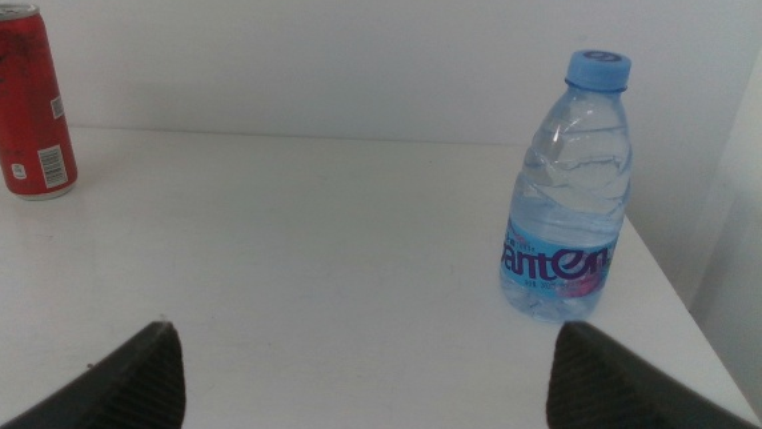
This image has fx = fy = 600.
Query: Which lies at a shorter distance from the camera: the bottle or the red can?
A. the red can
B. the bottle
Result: B
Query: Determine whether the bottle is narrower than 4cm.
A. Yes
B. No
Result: B
